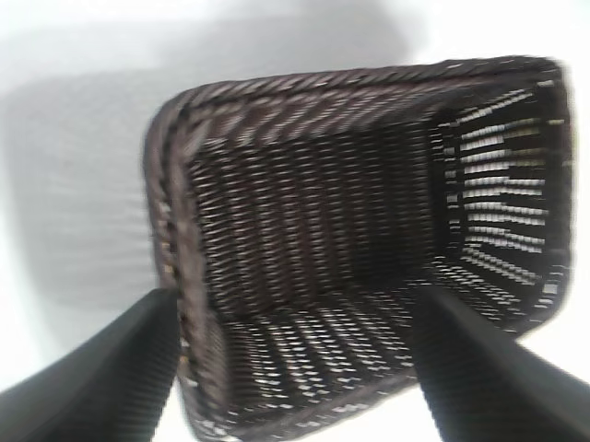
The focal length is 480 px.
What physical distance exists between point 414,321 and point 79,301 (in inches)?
10.15

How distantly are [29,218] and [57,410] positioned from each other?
0.27 m

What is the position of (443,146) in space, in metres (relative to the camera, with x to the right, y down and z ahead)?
(0.120, -0.052, 0.401)

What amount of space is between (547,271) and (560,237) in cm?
2.8

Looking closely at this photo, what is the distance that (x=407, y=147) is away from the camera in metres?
0.39

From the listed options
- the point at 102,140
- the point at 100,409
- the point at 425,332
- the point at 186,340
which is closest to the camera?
the point at 100,409

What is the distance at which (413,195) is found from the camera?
400mm

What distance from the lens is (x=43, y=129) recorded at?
0.29 metres

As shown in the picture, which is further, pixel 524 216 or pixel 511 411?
pixel 524 216

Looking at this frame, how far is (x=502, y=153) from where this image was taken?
1.180ft

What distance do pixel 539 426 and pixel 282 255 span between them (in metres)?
0.29

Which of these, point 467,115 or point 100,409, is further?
point 467,115

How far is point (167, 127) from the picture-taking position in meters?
0.20

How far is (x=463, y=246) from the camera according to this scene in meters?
0.41

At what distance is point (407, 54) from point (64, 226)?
11.65 inches

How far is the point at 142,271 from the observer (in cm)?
32.6

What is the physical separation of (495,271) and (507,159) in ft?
0.29

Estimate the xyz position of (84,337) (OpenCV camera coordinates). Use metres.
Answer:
(-0.143, 0.085, 0.315)

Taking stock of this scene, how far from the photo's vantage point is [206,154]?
0.32 m

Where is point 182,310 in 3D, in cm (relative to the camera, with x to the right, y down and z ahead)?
(-5.5, 4.8, 22.3)

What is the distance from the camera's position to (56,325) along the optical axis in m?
0.31

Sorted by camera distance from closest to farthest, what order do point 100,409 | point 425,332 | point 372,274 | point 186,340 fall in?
point 100,409, point 425,332, point 186,340, point 372,274

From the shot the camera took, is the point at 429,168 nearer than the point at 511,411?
No
